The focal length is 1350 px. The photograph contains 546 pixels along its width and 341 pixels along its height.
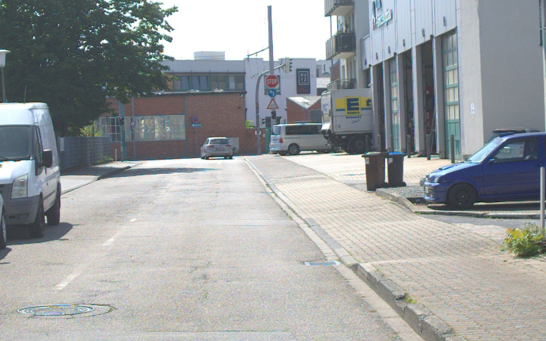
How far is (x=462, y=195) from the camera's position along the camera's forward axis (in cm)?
2533

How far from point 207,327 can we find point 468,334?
243cm

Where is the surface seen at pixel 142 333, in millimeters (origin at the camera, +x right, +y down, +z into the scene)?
(-1056, 1308, 10899)

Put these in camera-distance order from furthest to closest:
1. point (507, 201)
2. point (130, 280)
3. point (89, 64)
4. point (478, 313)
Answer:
point (89, 64)
point (507, 201)
point (130, 280)
point (478, 313)

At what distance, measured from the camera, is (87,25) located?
63786 millimetres

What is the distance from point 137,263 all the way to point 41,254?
2212 mm

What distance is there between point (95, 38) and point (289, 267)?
185 ft

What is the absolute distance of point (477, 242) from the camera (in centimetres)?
1841

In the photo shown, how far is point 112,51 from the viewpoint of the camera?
64675mm

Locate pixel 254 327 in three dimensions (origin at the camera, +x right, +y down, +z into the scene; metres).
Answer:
(-0.16, 1.30, 11.24)

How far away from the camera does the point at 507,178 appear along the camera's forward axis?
25.3 meters

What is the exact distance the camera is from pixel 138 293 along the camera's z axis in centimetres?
1389

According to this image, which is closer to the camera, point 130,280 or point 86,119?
point 130,280

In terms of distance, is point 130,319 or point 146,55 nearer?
point 130,319

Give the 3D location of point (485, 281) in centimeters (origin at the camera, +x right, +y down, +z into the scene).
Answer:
(210, 109, 1347)

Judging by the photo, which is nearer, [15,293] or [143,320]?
[143,320]

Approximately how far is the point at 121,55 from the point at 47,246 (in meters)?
45.0

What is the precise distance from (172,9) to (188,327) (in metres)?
57.3

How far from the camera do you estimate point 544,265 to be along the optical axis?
580 inches

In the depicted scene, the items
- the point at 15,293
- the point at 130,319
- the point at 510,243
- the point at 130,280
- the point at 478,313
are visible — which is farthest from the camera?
the point at 510,243

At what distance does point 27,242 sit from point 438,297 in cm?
1101

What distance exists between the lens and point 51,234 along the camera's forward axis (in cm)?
2235

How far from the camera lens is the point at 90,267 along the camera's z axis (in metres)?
16.8
